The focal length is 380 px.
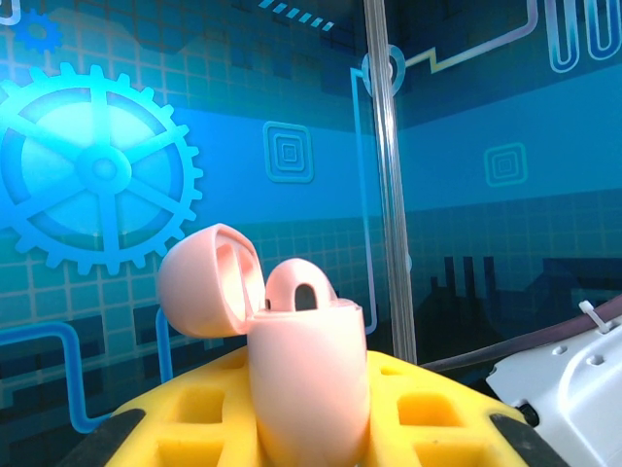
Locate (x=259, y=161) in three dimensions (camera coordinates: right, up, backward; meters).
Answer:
(-0.094, 0.128, -0.686)

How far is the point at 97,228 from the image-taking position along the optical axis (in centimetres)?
51.1

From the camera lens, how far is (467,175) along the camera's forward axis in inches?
30.22

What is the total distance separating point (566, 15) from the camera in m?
0.62

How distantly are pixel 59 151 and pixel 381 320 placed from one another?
69.7 centimetres

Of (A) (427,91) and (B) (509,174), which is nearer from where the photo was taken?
(B) (509,174)

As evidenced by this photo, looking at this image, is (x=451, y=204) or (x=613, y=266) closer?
(x=613, y=266)

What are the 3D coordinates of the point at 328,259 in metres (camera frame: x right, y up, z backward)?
(0.037, -0.054, -0.784)

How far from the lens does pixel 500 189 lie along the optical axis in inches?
28.45

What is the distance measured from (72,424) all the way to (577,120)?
2.864ft

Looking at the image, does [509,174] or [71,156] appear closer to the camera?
[71,156]

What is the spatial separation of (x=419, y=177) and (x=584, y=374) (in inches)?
28.65

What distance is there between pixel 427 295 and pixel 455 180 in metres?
0.26

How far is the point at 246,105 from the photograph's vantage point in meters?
0.68

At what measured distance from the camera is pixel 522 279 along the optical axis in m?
0.71

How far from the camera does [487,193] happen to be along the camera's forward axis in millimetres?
741

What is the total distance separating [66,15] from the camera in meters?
0.50

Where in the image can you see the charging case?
[309,390]

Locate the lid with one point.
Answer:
[206,282]
